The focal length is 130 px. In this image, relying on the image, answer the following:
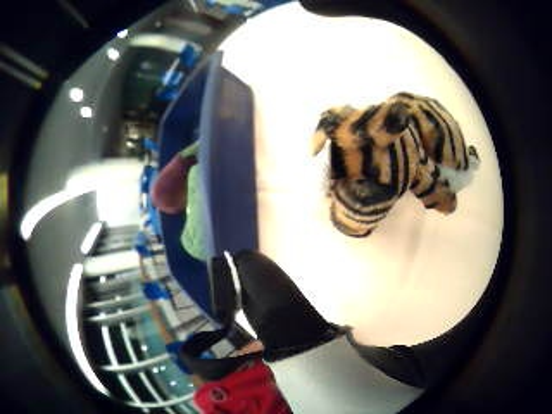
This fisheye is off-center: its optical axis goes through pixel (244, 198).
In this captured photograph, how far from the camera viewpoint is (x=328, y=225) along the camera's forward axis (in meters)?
0.133

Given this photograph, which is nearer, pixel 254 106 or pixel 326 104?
pixel 326 104

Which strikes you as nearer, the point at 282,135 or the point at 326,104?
the point at 326,104

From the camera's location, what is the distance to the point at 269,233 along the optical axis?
0.192 meters

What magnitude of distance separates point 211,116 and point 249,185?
0.102m

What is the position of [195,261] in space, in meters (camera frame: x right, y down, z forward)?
(-0.132, 0.167, 0.322)

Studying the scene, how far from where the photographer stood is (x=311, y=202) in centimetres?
14.7

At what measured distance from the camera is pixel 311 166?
0.144 meters

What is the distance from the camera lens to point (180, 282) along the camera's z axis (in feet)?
0.816

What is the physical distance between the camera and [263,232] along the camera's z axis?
0.658 ft

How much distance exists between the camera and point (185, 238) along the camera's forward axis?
184 mm

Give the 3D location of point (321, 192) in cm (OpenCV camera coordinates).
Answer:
(8.5, -0.7, 13.7)

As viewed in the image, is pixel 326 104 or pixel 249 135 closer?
pixel 326 104

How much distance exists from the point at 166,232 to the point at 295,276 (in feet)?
0.953

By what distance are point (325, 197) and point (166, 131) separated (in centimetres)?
36.9

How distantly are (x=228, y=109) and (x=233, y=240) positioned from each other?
16.9 cm

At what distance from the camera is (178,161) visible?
0.241m

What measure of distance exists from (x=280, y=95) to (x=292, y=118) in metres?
0.047

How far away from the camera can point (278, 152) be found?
0.571ft

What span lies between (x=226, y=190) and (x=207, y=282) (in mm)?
221

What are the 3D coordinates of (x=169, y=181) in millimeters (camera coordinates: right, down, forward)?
(-134, -29, 217)
